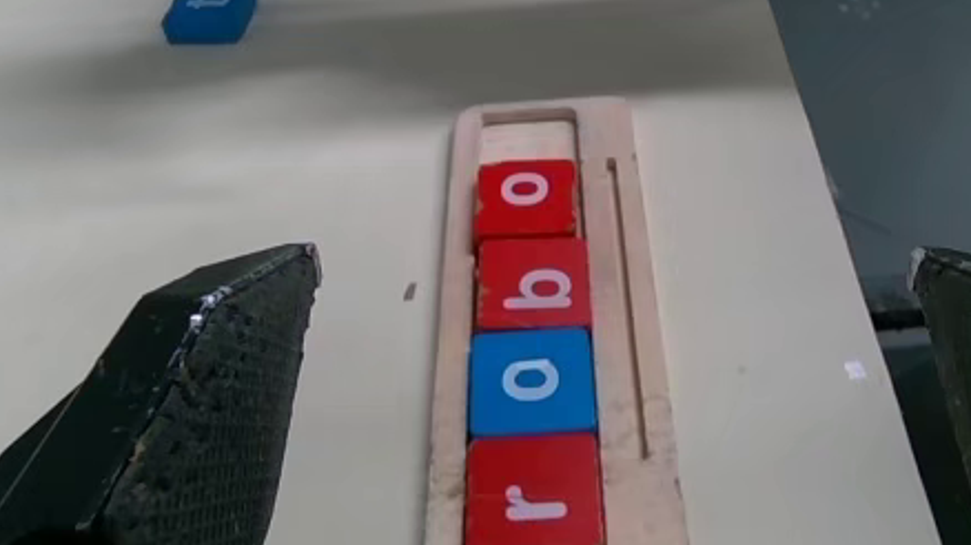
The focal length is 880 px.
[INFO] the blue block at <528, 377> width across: 0.031 meters
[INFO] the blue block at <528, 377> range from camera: 0.225 meters
